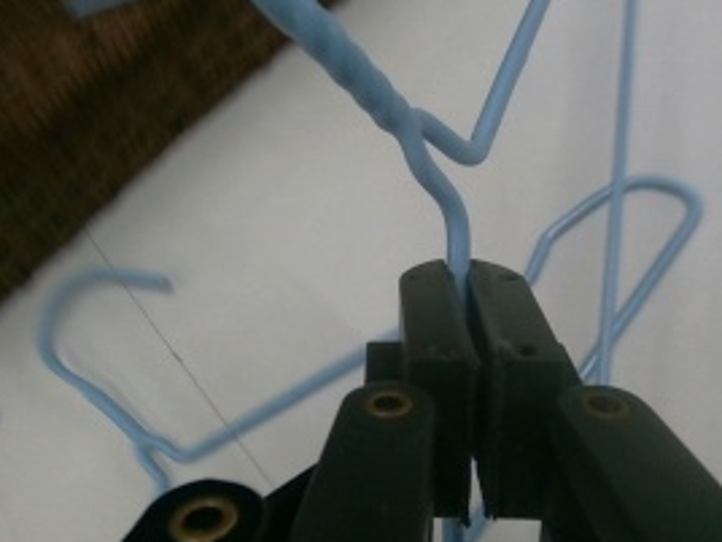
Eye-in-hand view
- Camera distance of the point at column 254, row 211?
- about 26 centimeters
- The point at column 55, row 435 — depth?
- about 25 centimeters
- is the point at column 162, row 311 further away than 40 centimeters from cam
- no
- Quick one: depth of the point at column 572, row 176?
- about 22 centimeters
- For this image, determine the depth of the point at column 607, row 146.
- about 22 centimeters
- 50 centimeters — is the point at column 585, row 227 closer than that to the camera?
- yes
